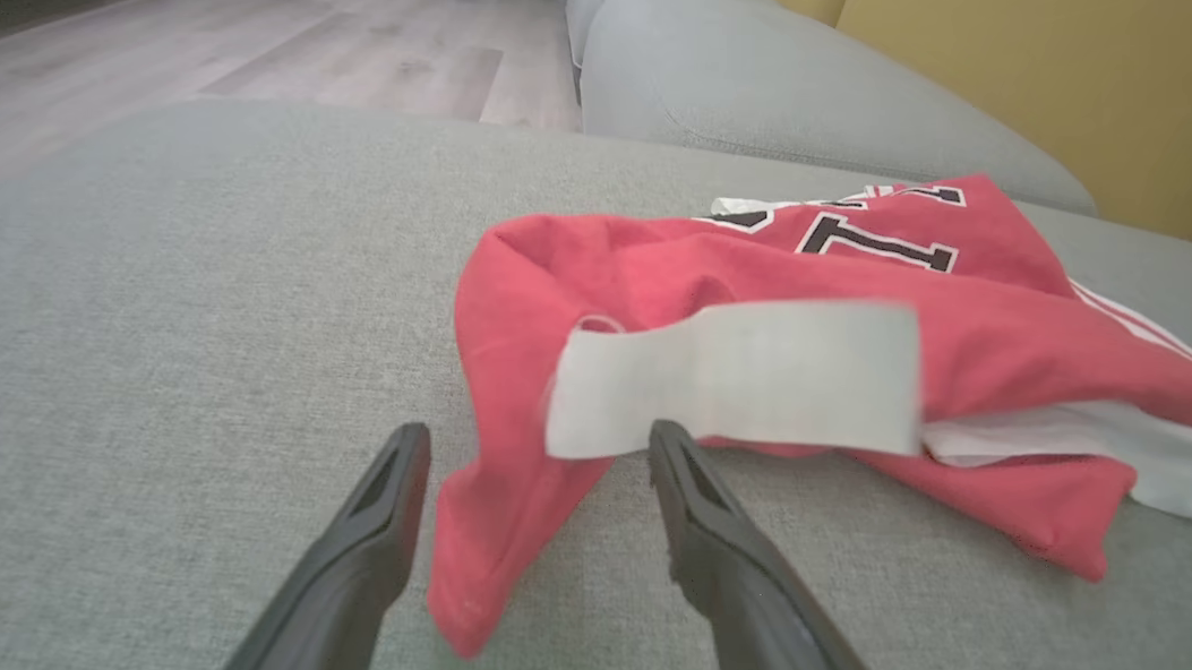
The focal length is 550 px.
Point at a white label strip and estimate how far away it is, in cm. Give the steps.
Position in the image: (766, 371)
Opposite edges: (731, 305), (733, 438)
Size in pixels = sqrt((733 - 731)^2 + (438 - 305)^2) = 133 px
Physical size ≈ 3.2 cm
Distance = focal length * physical size / size in pixels = 550 * 3.2 / 133 = 13.2 cm
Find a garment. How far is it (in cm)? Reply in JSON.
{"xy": [932, 247], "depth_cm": 22.3}
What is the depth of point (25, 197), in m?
0.261
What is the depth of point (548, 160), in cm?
33.6
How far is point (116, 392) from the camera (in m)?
0.172
